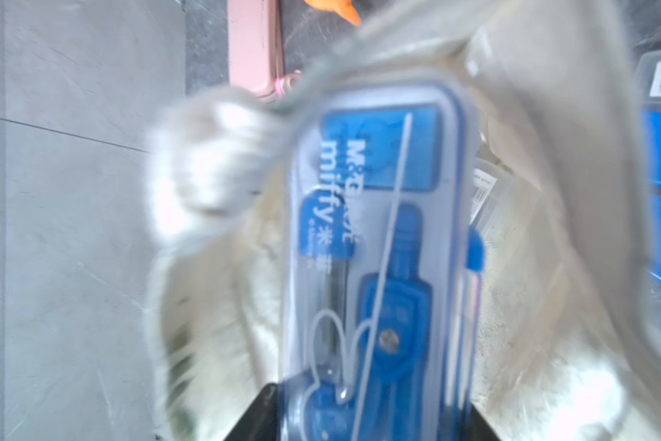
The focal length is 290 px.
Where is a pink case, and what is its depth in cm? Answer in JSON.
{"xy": [254, 31], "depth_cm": 36.4}
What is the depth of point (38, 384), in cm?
37.4
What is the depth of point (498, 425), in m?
0.177
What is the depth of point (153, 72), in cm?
48.4
